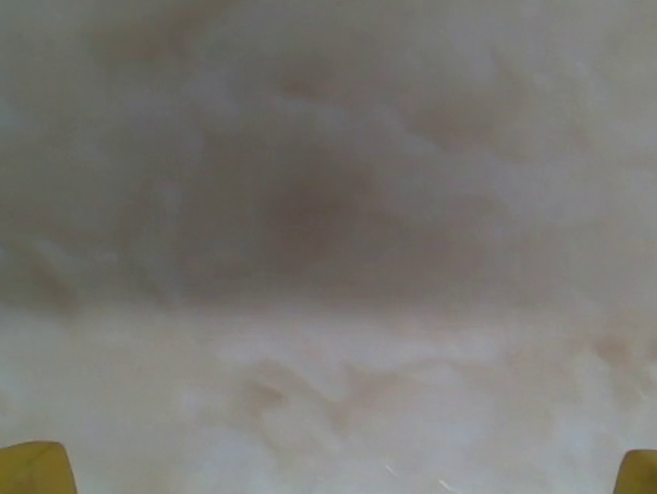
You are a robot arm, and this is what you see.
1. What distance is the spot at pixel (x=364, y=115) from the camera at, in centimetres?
It's roughly 15.6 centimetres from the lens.
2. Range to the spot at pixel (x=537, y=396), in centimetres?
Looks like 16.2 centimetres.
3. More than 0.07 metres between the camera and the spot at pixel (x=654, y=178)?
Yes.
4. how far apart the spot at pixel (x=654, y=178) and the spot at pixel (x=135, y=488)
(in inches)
Close to 6.4 inches.
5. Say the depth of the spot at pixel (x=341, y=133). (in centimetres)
It's roughly 15.6 centimetres from the lens.
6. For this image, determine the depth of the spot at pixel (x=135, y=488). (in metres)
The depth is 0.152 metres.
